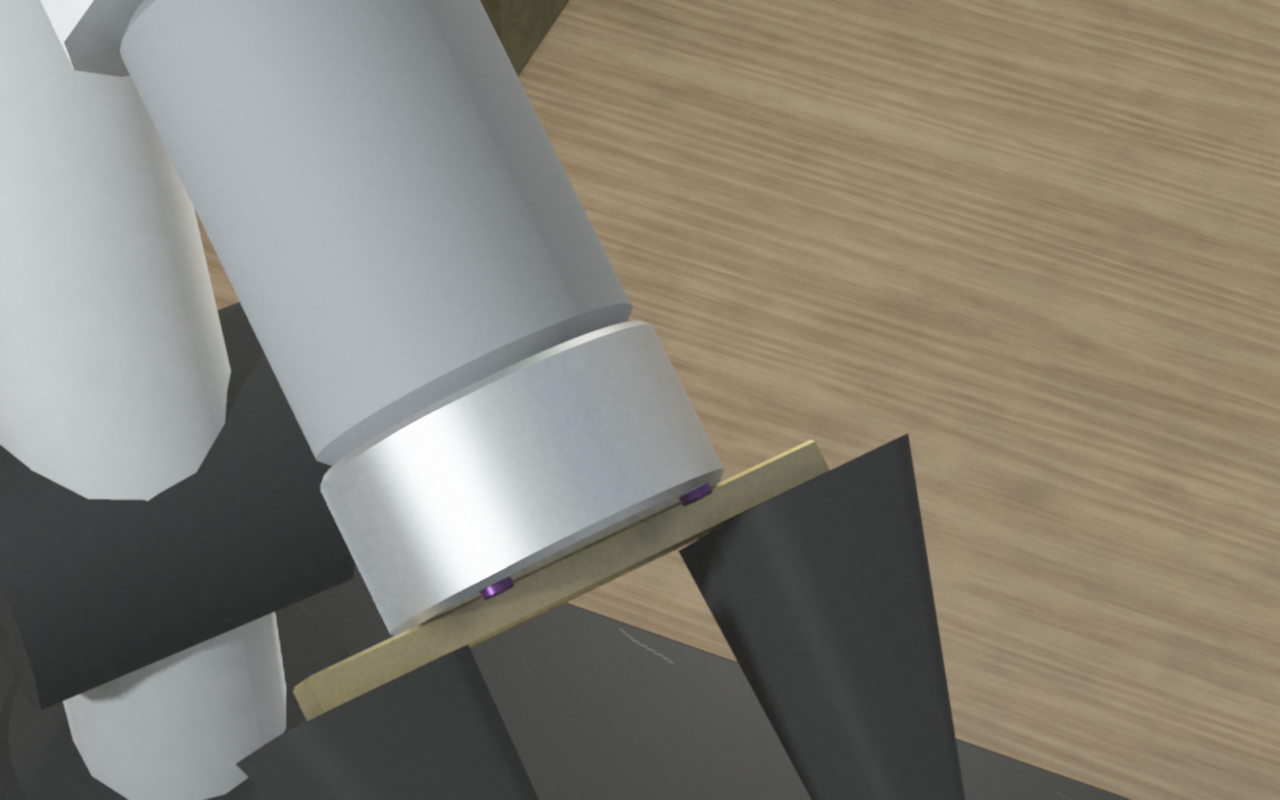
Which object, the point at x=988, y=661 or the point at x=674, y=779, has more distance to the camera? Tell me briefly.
The point at x=988, y=661, it's more distant.
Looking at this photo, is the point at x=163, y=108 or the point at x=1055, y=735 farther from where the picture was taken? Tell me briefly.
The point at x=1055, y=735, it's more distant.
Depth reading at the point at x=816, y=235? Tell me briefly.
Close to 2.17 m.
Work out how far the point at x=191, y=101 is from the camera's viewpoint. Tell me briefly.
Its depth is about 0.38 m.
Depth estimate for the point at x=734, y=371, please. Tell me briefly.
Approximately 2.07 m.
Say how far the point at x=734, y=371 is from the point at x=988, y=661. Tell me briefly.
Roughly 0.33 m in a straight line.
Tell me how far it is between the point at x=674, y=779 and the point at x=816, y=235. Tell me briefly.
Best guess: 1.34 m.
